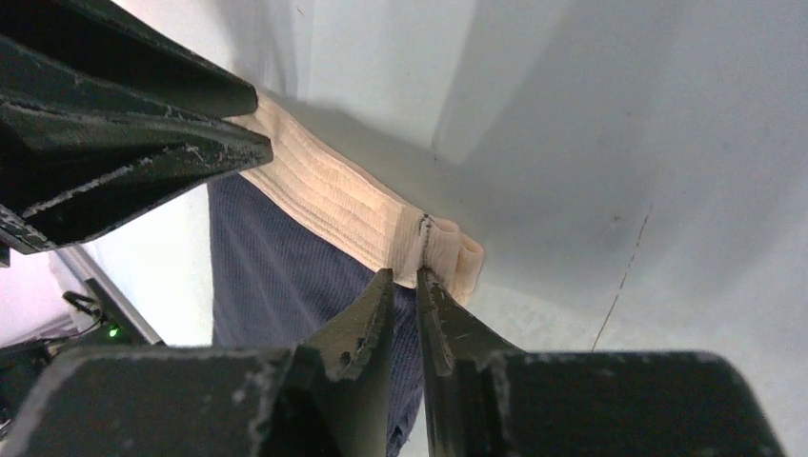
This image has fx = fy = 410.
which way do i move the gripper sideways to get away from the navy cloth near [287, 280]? Right.
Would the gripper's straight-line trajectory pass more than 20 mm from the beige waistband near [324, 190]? Yes.
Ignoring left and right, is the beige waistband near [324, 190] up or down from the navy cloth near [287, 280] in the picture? Up.
